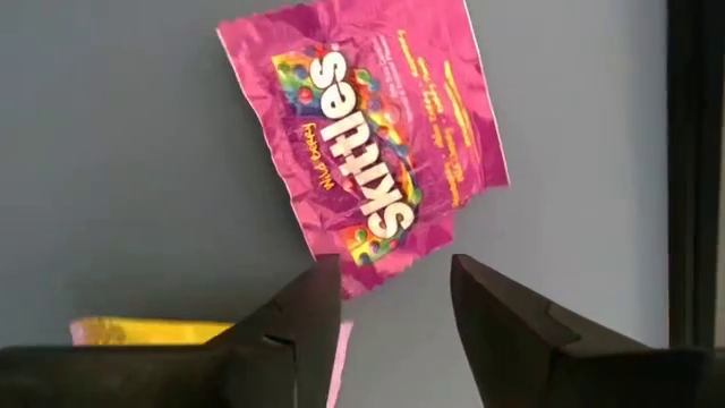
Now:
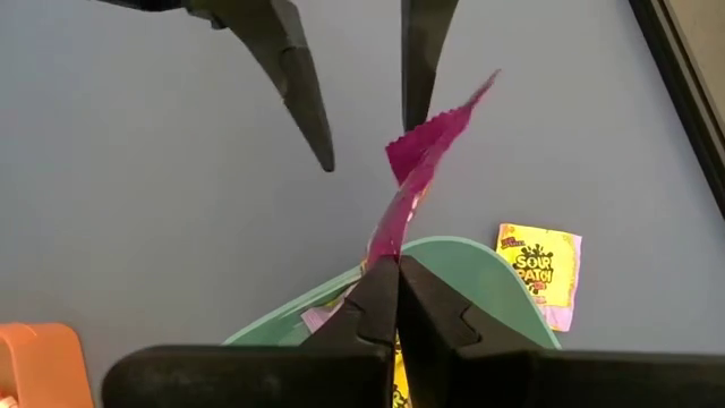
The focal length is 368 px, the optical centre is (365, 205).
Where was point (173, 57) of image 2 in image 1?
out of view
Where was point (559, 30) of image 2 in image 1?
out of view
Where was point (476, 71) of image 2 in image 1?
out of view
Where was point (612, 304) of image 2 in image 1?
out of view
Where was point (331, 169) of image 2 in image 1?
moved
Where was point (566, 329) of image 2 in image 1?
out of view
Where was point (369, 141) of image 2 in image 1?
out of view
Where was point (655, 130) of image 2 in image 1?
[601, 36]
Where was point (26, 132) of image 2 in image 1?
out of view
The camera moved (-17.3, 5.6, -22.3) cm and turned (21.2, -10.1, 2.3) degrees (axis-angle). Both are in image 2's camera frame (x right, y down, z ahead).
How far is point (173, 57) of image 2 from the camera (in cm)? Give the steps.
In image 1: out of view, so can't triangulate
Depth by eye ≈ 30.9 cm
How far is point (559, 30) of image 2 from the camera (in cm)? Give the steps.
In image 1: out of view, so can't triangulate
Depth by eye ≈ 35.7 cm
